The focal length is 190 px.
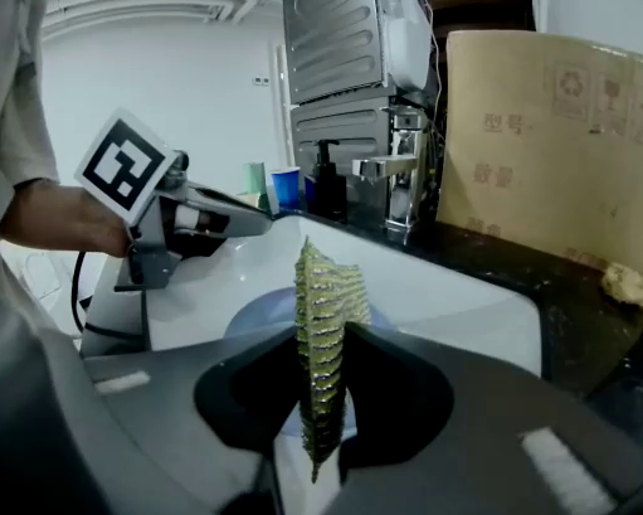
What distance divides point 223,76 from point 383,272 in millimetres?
2466

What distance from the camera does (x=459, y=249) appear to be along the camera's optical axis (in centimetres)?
22.6

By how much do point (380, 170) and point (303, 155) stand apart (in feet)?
2.428

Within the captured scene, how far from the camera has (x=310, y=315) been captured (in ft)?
0.283

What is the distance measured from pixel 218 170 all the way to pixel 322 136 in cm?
169.2

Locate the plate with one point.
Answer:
[257, 316]

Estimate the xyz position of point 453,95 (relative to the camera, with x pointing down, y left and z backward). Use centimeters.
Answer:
(-22.1, -18.6, -17.2)

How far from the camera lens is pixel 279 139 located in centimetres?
211.2

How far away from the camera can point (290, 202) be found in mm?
429

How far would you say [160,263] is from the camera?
15.9cm

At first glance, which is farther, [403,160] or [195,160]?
[195,160]

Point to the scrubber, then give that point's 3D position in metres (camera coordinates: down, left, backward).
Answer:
(324, 288), at (0.015, -0.001, -0.090)

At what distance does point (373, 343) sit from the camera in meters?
0.078

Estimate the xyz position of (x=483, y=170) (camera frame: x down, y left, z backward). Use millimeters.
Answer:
(-119, -237, -205)

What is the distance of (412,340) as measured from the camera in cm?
7.4

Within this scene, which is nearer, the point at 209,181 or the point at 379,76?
the point at 379,76

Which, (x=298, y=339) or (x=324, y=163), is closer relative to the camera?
(x=298, y=339)

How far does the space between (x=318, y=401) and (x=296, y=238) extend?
1.161ft

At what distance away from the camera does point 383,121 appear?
0.479 meters
